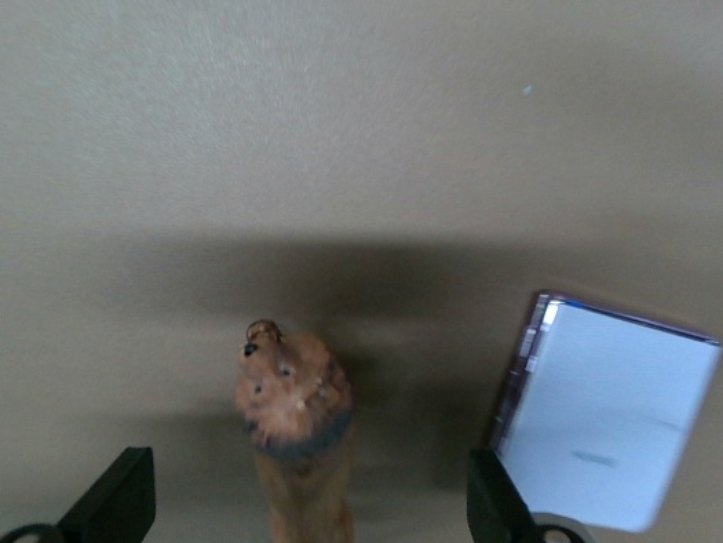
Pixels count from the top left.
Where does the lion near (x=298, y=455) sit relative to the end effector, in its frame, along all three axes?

3 mm to the left, 11 mm up, 19 mm back.

